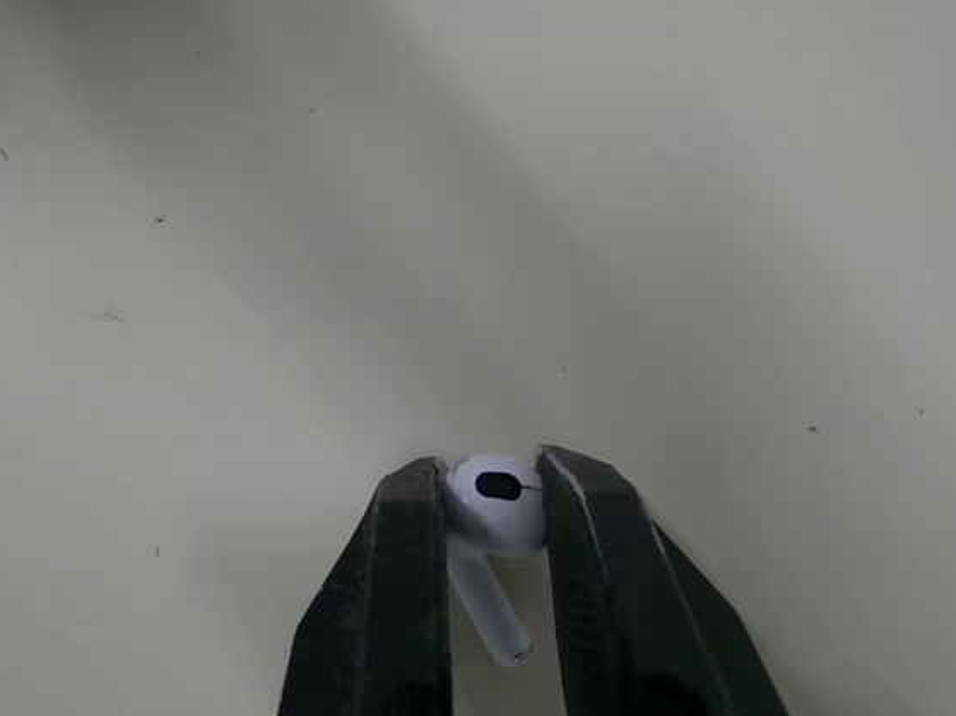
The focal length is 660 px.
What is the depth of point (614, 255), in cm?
12.0
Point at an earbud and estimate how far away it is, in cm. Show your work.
Location: (498, 508)
Endpoints: (488, 455), (507, 665)
Apparent size = √((507 - 488)² + (665 - 455)²) = 211 px
Actual size ≈ 3.1 cm
Depth = focal length × actual size / apparent size = 660 × 3.1 / 211 = 9.7 cm
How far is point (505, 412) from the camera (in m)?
0.115
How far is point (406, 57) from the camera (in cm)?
12.8
